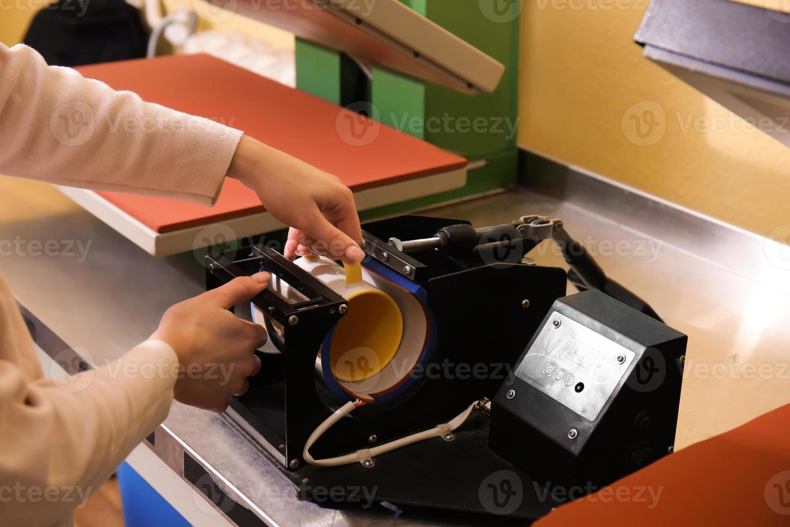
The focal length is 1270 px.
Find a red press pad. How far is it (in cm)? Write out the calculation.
Location: (264, 124)
Opposite edges: (80, 70), (463, 165)
Span in the image = sqrt((463 - 80)^2 + (165 - 70)^2) = 395 px
True span: about 46.0 cm
Distance from the camera = focal length * true span / span in the image = 1270 * 46.0 / 395 = 147.9 cm
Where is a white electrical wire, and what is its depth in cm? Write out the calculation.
Location: (381, 447)
Opposite edges: (303, 450), (467, 417)
Span in the image = sqrt((467 - 303)^2 + (450 - 417)^2) = 167 px
True span: about 13.5 cm
Distance from the camera = focal length * true span / span in the image = 1270 * 13.5 / 167 = 102.7 cm
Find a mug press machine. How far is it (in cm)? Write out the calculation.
Location: (467, 357)
Opposite edges: (261, 373), (680, 377)
Span in the image = sqrt((680 - 261)^2 + (377 - 373)^2) = 419 px
True span: about 33.6 cm
Distance from the camera = focal length * true span / span in the image = 1270 * 33.6 / 419 = 101.8 cm
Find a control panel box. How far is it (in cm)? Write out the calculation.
Location: (590, 394)
Opposite edges: (519, 467), (661, 323)
Span in the image = sqrt((661 - 519)^2 + (467 - 323)^2) = 202 px
True span: about 15.7 cm
Distance from the camera = focal length * true span / span in the image = 1270 * 15.7 / 202 = 98.7 cm
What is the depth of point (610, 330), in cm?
99.1
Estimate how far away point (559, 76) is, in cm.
169.9
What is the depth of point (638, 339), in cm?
97.5
